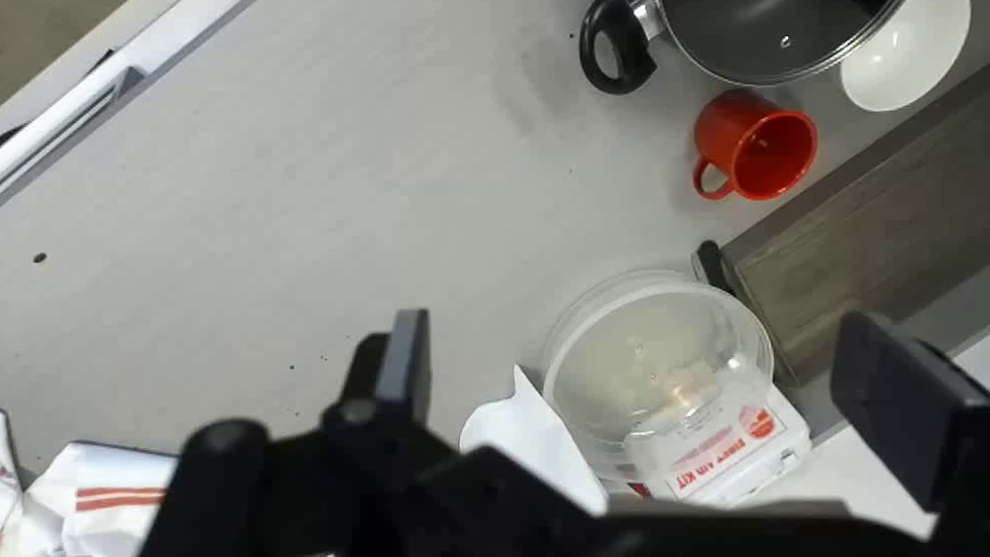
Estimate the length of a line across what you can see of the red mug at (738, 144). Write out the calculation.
Actual size ≈ 11.5 cm
Edge pixels: (695, 144), (816, 146)
Apparent size = √((816 − 695)² + (146 − 144)²) = 121 px
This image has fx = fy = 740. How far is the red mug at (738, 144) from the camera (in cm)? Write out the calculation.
Distance = focal length × actual size ÷ apparent size = 740 × 11.5 ÷ 121 = 70.3 cm
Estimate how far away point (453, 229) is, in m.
0.74
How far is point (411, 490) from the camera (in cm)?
9.5
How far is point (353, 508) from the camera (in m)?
0.11
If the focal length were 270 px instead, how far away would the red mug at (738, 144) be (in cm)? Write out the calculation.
Distance = focal length × actual size ÷ apparent size = 270 × 11.5 ÷ 121 = 25.7 cm
